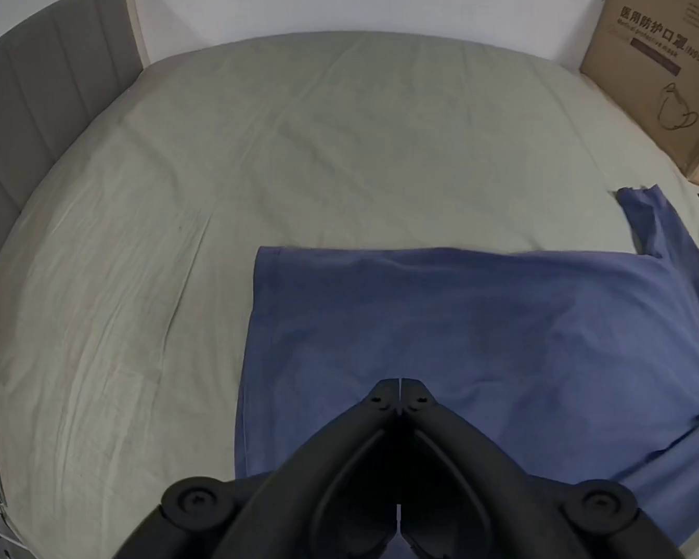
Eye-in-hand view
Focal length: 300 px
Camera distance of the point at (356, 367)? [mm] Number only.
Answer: 200
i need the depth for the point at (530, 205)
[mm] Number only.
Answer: 280
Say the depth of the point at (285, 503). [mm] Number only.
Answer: 51
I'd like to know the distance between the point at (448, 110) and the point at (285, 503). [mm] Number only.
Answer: 478
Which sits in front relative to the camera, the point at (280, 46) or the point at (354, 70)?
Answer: point at (354, 70)
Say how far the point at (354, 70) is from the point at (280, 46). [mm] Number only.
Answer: 293
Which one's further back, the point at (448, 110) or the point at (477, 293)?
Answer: point at (448, 110)
